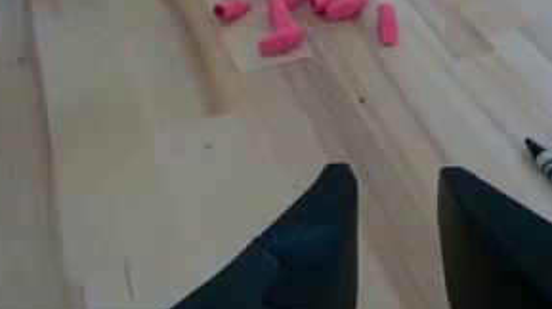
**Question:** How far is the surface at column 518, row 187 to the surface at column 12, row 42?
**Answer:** ~0.267 metres

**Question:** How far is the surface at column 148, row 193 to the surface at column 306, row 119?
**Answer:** ~0.080 metres

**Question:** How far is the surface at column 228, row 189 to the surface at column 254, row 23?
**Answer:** ~0.117 metres

